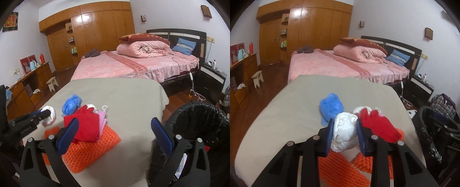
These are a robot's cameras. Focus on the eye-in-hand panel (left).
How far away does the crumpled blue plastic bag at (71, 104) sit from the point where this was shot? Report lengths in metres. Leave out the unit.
0.29
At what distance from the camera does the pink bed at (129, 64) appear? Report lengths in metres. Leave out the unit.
0.86
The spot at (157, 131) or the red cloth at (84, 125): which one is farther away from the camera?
red cloth at (84, 125)
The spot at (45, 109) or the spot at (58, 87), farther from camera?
spot at (58, 87)
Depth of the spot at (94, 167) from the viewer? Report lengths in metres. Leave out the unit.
0.14
